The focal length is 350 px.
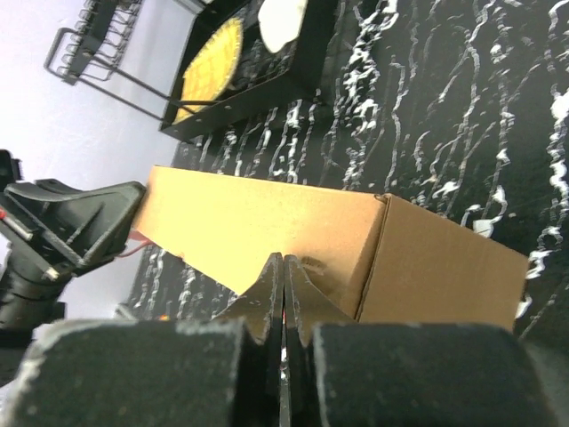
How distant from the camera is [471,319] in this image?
0.596 feet

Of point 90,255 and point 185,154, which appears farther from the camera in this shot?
point 185,154

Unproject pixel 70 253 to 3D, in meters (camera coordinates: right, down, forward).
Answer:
(-0.190, 0.031, 0.301)

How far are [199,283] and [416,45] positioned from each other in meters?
0.446

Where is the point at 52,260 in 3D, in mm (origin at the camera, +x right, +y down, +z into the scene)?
(-205, 37, 299)

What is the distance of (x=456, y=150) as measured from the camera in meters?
0.306

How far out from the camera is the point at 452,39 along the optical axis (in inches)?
13.37

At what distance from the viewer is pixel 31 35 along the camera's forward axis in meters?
0.636

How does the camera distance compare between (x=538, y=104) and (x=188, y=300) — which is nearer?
(x=538, y=104)

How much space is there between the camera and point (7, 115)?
62.7 centimetres

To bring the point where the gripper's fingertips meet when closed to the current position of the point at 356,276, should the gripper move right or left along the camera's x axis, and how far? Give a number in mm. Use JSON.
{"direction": "right", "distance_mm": 26}

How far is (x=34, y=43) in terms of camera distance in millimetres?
640

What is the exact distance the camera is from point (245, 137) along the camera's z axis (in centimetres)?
58.1

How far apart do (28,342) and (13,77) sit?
0.515 m

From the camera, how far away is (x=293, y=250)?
0.149m

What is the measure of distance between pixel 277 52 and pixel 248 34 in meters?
0.152

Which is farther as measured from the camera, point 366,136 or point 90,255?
point 366,136

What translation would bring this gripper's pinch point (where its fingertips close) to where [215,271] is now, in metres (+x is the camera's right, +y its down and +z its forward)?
(-0.037, 0.010, 0.036)

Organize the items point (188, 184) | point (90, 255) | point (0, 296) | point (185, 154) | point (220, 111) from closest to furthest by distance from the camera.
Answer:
point (188, 184) < point (90, 255) < point (0, 296) < point (220, 111) < point (185, 154)

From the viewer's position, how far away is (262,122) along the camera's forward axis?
55.6 centimetres

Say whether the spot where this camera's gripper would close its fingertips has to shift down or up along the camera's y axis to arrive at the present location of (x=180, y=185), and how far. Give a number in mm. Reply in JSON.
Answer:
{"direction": "up", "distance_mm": 42}

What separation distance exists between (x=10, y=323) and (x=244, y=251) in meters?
0.314

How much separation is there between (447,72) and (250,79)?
1.259 feet

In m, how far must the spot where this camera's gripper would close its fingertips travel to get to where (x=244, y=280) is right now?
0.027

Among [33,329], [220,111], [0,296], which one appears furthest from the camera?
[220,111]

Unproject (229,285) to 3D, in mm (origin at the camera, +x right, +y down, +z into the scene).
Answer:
(-29, 34, 174)

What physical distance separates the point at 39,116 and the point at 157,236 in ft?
1.938
